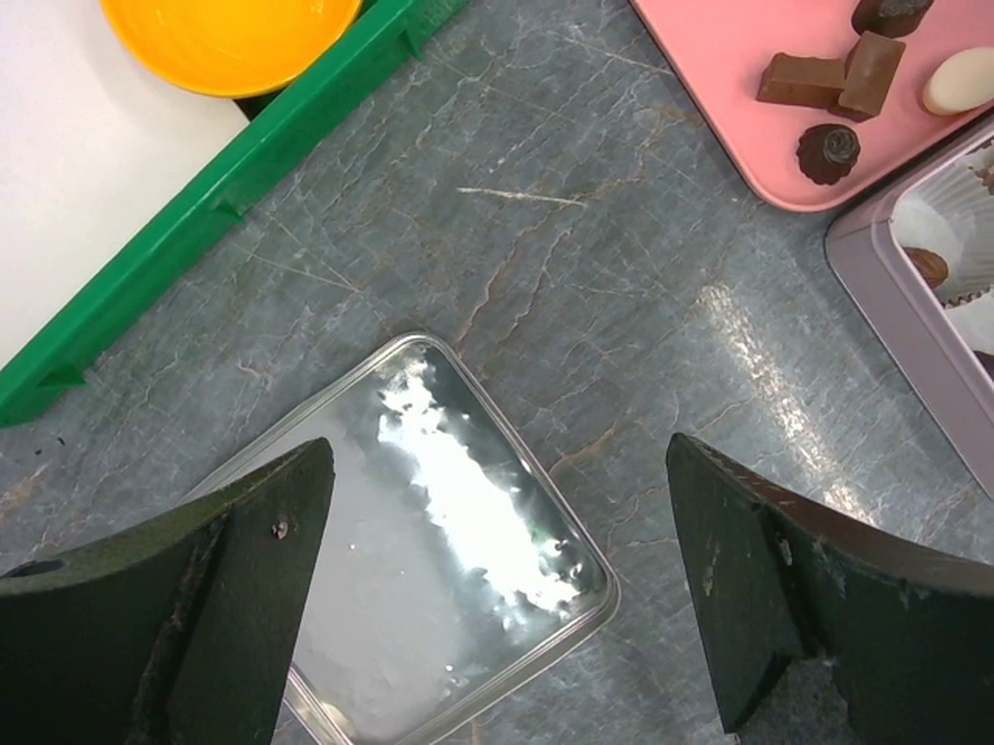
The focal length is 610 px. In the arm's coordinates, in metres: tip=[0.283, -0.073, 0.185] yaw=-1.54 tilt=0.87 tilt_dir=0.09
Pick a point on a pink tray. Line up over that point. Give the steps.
Pink tray: at (719, 42)
Where the gripper would land: (529, 405)
Gap right in the image ≈ 0.099 m
Gap up in the image ≈ 0.183 m
Image right, in the arm's axes = (cos(yaw), sin(yaw)) = (cos(-1.54), sin(-1.54)) = (0.031, -1.000)
Image up, in the arm's axes = (-sin(yaw), cos(yaw)) = (1.000, 0.031)
Move = gap right × image right + gap up × image up = 0.099 × (0.031, -1.000) + 0.183 × (1.000, 0.031) = (0.186, -0.093) m
Target = tip + move = (0.283, -0.073) + (0.186, -0.093) = (0.469, -0.166) m
Length of the move = √(0.186² + (-0.093)²) = 0.208 m
Lined up to begin with (within 0.02 m)? 0.208 ≥ 0.02, so no
